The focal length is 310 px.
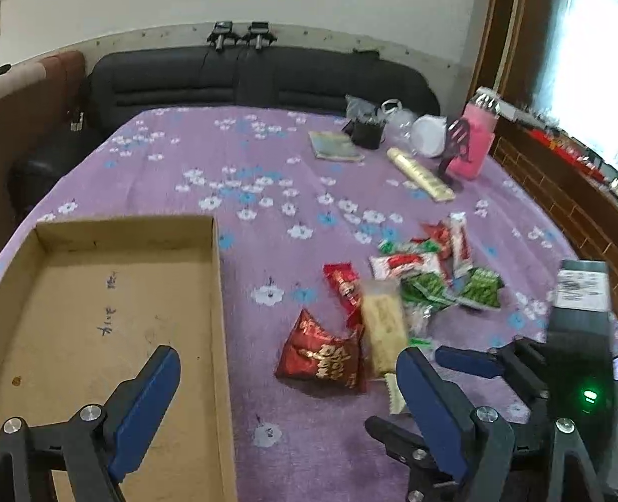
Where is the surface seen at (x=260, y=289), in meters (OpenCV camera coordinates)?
(-0.042, 0.033, 0.264)

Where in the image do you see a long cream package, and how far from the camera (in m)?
[418, 172], 0.475 m

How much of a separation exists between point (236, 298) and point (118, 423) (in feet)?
0.63

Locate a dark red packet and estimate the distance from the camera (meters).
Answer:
[323, 355], 0.195 meters

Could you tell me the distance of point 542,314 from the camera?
295 mm

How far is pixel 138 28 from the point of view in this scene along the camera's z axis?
1140mm

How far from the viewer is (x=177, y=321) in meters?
0.22

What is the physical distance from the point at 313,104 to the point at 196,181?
3.754 ft

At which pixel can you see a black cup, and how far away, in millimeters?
(366, 132), 540 millimeters

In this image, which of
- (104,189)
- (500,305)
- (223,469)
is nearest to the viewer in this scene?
(223,469)

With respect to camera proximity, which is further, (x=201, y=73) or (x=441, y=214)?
(x=201, y=73)

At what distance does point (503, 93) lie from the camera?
1125 millimetres

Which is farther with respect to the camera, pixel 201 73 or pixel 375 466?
pixel 201 73

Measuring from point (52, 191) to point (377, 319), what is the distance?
1.440 feet

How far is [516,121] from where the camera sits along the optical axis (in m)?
1.03

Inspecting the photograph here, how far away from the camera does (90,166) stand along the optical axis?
376 mm

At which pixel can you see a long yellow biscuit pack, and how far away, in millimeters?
(386, 325), 232 millimeters

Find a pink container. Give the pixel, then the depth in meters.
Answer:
[476,145], 0.485 meters

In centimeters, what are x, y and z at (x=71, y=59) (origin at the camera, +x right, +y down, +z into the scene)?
(-121.9, -104.5, 101.7)

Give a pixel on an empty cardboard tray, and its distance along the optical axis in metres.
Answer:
[42, 345], 0.169 metres

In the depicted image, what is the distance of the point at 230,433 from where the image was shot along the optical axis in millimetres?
134

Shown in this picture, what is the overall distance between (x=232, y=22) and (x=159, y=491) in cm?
175.2

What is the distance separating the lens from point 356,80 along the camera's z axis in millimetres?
1331
